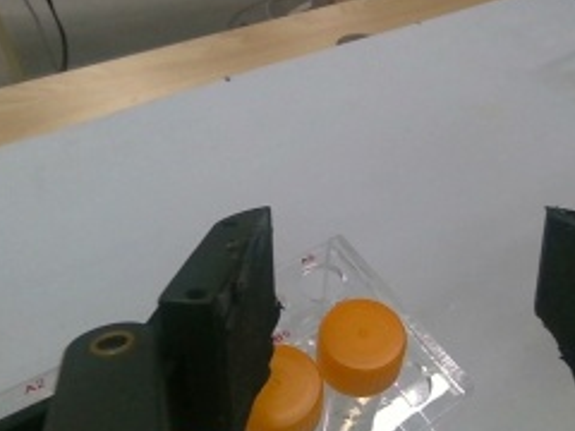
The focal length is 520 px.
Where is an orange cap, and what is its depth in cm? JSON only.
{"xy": [362, 336], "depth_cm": 12.1}
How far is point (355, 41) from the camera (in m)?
0.455
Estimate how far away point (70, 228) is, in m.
0.289
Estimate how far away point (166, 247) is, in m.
0.286
